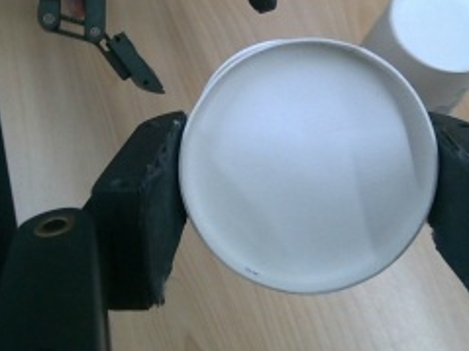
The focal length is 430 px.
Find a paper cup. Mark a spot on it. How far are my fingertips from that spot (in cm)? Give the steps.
Where the fingertips would meet: pixel (297, 142), depth ~ 11.2 cm
Paper cup: pixel (309, 161), depth ~ 8.9 cm
Ahead = object depth - fingertip depth = 8.9 - 11.2 = -2.3 cm
Right of the fingertips ~ 0.1 cm
Down from the fingertips ~ 0.3 cm
Distance = sqrt(ahead**2 + right**2 + down**2) = sqrt((-2.3)**2 + 0.1**2 + 0.3**2) = 2.3 cm
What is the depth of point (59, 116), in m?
0.358
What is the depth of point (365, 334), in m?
0.305
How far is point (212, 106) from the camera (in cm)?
8.9
